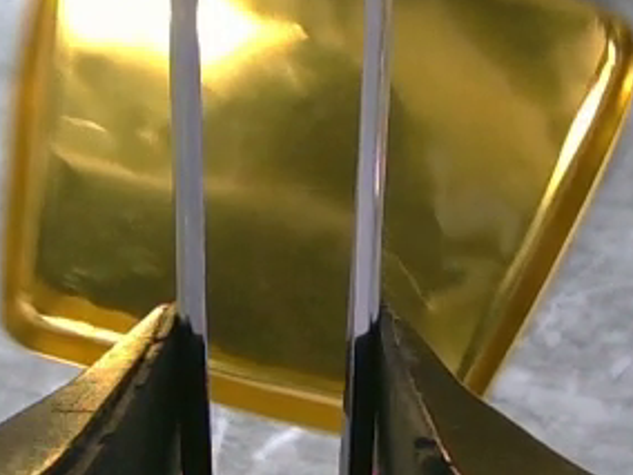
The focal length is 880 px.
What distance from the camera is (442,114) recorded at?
27.3 centimetres

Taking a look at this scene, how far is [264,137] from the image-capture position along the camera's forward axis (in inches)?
11.10

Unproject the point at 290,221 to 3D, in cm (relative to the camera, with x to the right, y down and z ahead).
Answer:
(-0.9, -0.5, 29.7)

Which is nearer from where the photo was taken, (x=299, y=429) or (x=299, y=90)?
(x=299, y=90)

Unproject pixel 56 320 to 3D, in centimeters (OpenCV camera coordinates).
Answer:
(-9.6, 3.0, 32.3)

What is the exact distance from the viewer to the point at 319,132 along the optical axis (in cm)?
28.0

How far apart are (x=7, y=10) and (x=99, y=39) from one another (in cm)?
3.0

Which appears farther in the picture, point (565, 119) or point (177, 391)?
point (565, 119)

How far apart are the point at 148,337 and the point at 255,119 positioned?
0.160 metres

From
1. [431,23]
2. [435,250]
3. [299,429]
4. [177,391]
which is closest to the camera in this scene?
[177,391]

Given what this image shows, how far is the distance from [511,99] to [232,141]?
89 millimetres

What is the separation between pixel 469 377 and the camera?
0.323 meters

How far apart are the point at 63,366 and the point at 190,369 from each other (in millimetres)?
220

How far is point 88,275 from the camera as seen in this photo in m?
0.313

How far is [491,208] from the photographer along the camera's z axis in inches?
11.39

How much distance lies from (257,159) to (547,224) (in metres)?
0.097

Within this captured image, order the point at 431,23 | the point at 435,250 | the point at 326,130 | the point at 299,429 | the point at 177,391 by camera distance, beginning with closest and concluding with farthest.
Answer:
1. the point at 177,391
2. the point at 431,23
3. the point at 326,130
4. the point at 435,250
5. the point at 299,429

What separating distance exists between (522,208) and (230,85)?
0.337 ft

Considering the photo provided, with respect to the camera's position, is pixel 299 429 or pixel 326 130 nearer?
pixel 326 130

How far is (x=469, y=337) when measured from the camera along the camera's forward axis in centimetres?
31.6

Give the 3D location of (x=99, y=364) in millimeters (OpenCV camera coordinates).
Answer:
(-29, 17, 117)

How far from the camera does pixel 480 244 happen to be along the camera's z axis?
0.296 meters

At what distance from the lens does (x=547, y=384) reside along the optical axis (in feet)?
1.074
